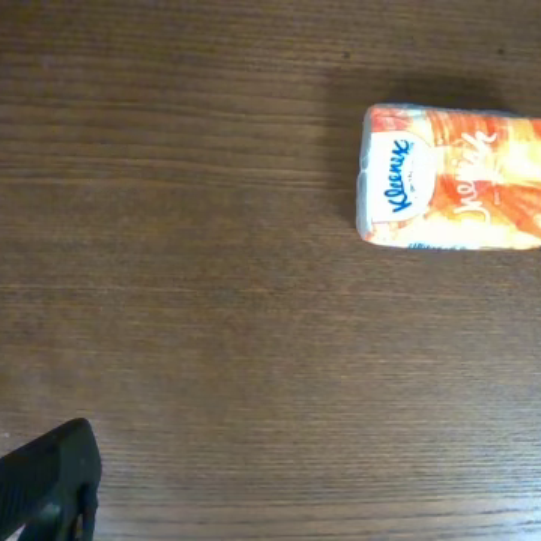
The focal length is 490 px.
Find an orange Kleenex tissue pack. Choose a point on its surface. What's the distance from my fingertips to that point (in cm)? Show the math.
Where the fingertips would meet: at (337, 444), depth ≈ 9.5 cm
Orange Kleenex tissue pack: at (456, 179), depth ≈ 18.9 cm
Forward = object depth − fingertip depth = 18.9 − 9.5 = 9.4 cm
Right of the fingertips ≈ 4.5 cm
Down from the fingertips ≈ -6.9 cm
Straight-line distance = √(forward² + right² + down²) = √(9.4² + 4.5² + (-6.9)²) = 12.5 cm
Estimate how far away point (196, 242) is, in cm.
21.0
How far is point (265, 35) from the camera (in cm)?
20.4
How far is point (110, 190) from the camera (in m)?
0.206
